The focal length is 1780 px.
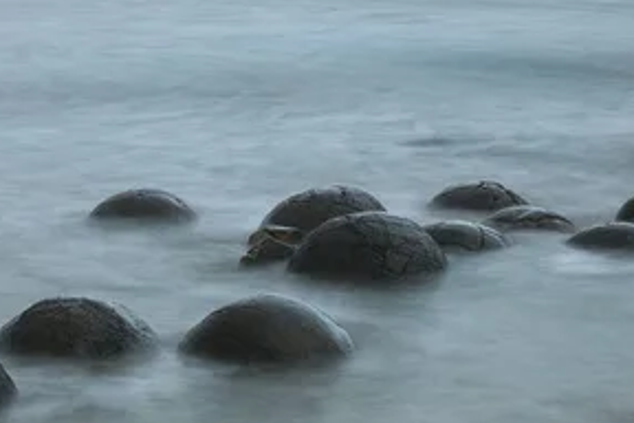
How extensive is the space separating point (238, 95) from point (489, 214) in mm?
6483

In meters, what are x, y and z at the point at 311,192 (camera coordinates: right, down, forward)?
(-0.03, -0.10, 9.37)

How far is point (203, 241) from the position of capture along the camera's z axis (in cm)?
957

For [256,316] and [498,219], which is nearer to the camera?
[256,316]

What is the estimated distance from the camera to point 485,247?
8894 millimetres

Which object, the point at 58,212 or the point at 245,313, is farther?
the point at 58,212

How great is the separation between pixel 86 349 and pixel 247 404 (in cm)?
84

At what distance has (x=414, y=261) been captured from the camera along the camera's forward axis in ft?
27.4

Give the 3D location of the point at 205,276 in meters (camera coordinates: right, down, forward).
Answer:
(-0.54, 0.31, 8.66)

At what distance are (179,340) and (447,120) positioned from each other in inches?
302

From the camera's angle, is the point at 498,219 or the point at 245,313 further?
the point at 498,219

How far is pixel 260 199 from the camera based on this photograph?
1100cm

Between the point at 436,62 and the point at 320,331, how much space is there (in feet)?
39.7

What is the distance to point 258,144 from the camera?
526 inches

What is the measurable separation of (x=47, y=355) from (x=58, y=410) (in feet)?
1.99

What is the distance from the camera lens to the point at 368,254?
27.2 ft

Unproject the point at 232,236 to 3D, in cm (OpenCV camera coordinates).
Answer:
(-46, 14, 970)

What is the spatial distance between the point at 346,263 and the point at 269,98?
7944mm

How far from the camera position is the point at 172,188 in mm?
11493

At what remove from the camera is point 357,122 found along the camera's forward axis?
14.6 m

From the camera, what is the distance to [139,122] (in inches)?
575
